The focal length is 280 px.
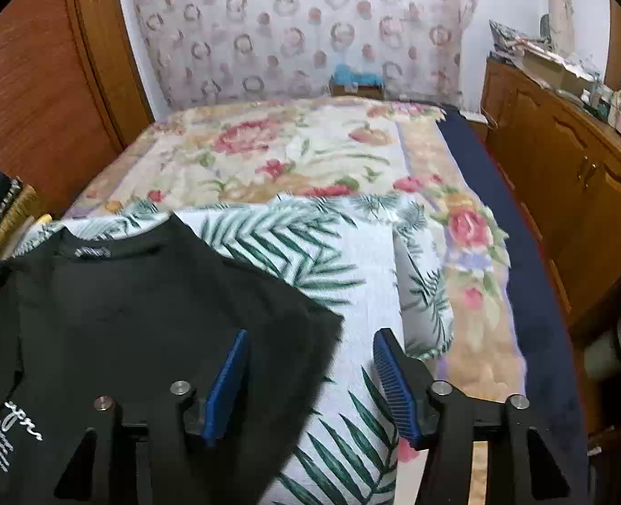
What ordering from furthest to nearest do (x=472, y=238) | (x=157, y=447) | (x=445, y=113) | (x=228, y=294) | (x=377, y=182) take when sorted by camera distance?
(x=445, y=113) > (x=377, y=182) > (x=472, y=238) > (x=228, y=294) > (x=157, y=447)

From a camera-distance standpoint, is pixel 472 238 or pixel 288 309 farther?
pixel 472 238

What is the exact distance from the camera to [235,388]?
0.295 ft

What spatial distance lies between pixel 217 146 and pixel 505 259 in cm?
93.4

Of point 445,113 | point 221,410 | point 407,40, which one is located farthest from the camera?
point 407,40

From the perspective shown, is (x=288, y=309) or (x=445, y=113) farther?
(x=445, y=113)

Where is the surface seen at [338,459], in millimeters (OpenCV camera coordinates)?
(12, 90, 98)

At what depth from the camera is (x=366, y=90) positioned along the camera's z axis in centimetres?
139.4

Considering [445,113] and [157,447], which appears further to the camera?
[445,113]

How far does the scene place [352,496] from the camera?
0.085m

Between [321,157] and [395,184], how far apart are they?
0.238 metres

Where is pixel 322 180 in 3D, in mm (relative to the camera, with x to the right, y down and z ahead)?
(29, -182, 694)

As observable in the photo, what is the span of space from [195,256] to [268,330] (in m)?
0.073

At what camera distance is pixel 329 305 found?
150 mm

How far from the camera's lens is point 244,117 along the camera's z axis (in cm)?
106.1

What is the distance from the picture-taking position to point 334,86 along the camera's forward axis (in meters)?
1.461

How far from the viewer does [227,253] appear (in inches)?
7.13

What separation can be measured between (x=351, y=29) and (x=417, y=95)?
1.973ft

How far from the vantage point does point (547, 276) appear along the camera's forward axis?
0.437 metres

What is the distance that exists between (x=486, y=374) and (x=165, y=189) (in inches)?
36.07

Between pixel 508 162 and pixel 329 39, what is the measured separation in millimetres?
1295

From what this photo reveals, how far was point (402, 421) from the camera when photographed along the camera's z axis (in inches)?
2.71

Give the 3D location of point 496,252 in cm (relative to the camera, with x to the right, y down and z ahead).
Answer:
(38.5, -0.4, 48.9)
